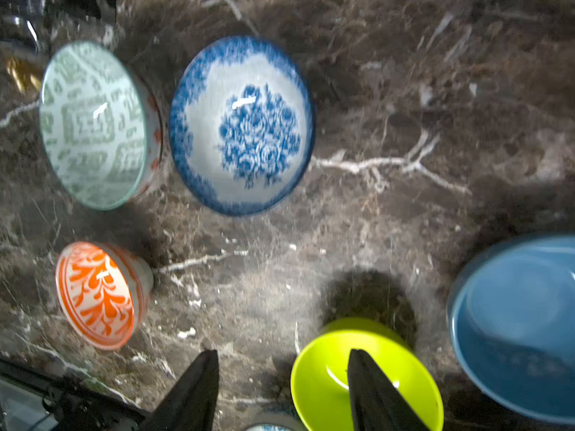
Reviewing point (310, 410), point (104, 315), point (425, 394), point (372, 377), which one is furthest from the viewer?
point (104, 315)

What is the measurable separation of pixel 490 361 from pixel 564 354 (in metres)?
0.05

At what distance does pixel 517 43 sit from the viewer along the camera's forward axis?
0.17m

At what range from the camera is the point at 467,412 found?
21.8 cm

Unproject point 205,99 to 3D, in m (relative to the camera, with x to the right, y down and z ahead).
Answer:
(-0.067, -0.088, 0.197)

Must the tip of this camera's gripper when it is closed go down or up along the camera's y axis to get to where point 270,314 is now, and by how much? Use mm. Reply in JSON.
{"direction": "down", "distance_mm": 48}

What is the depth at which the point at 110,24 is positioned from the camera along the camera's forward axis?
0.831ft

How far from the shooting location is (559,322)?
7.29 inches

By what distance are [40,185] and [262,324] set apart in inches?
14.53

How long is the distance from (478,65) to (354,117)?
0.287ft

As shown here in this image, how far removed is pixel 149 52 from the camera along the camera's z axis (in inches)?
9.91

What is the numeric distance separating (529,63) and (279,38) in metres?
0.18

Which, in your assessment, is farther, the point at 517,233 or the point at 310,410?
the point at 310,410

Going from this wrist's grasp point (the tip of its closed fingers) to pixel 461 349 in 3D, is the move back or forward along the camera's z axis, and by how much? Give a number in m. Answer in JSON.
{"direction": "forward", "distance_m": 0.077}

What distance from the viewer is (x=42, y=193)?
13.29 inches

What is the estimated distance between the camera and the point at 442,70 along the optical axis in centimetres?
18.5

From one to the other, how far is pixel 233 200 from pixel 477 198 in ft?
0.63

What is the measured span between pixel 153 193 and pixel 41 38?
230mm

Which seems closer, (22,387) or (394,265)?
(394,265)

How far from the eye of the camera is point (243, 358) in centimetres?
27.9

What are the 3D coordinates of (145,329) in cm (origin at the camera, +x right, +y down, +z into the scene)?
(-19.3, 14.4, 31.8)

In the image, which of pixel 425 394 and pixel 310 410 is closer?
pixel 425 394

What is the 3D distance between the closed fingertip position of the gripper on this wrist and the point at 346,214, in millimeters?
149

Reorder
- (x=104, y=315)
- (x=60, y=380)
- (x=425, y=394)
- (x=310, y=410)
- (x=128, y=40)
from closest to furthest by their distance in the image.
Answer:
(x=425, y=394)
(x=310, y=410)
(x=128, y=40)
(x=104, y=315)
(x=60, y=380)

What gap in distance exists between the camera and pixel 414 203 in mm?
204

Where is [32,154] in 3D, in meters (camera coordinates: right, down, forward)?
(-0.359, -0.080, 0.330)

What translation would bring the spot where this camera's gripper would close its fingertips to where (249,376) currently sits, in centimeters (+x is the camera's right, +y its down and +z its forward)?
(-4.2, 12.4, 18.7)
